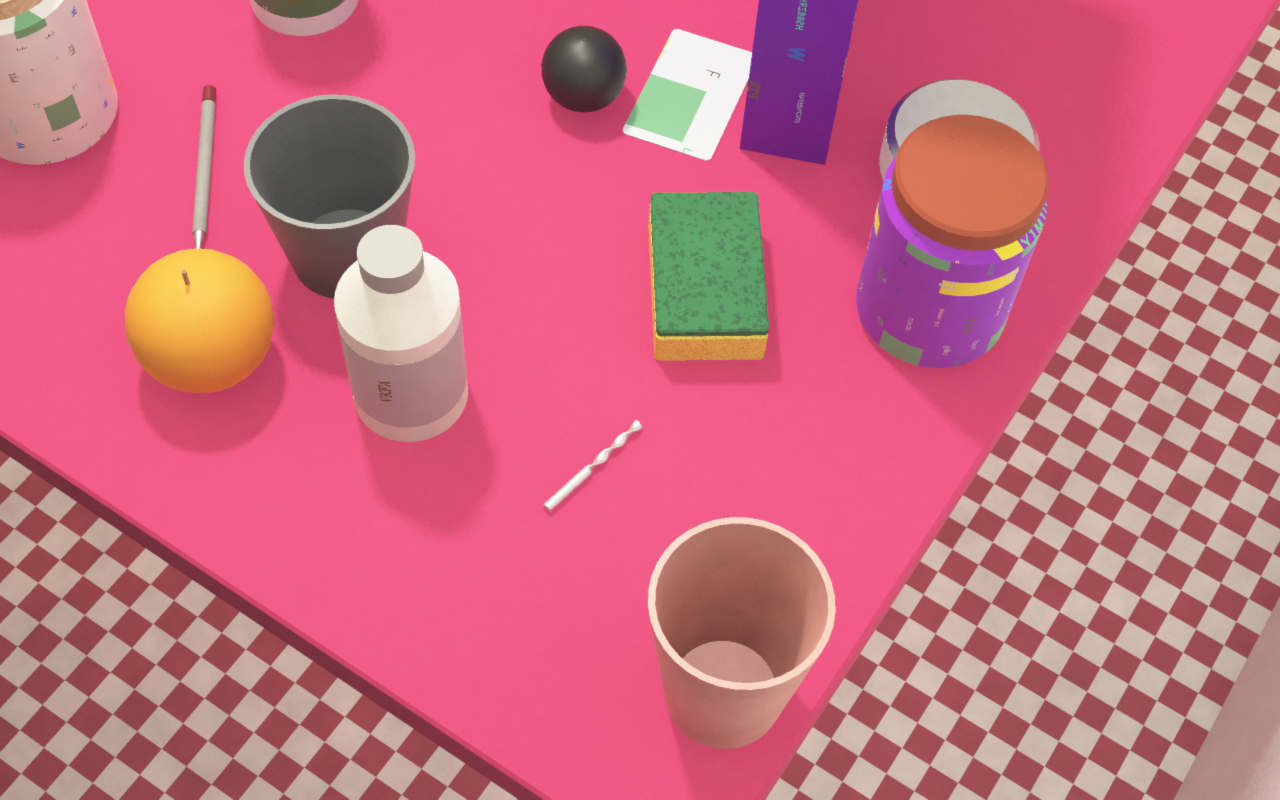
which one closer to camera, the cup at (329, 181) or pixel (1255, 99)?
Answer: The closer one is the cup at (329, 181).
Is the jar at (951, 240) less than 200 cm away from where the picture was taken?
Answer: yep
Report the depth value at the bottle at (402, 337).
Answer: 83.3 cm, roughly.
